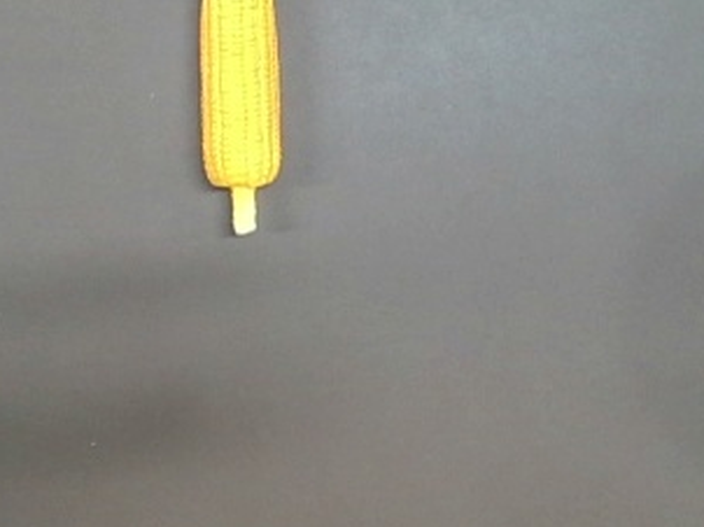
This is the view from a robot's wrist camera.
For this image, determine the depth of pixel (x=262, y=64). In cm, please.
54.4cm
What is the distance between the camera and pixel (x=332, y=290) in cm?
60.7cm
From the camera's point of view, is pixel (x=539, y=3) more than 30cm away? Answer yes or no.
yes
I want to know how far pixel (x=695, y=211) is from the camera. In cm, please.
61.4cm
How far away does pixel (x=597, y=395) sit from the point where this was shot in cm?
62.7cm
How far away does pixel (x=220, y=448) sit from the point where this was shot in cm?
61.7cm
Looking at this photo, what's the depth of pixel (x=558, y=187) in cm?
60.7cm
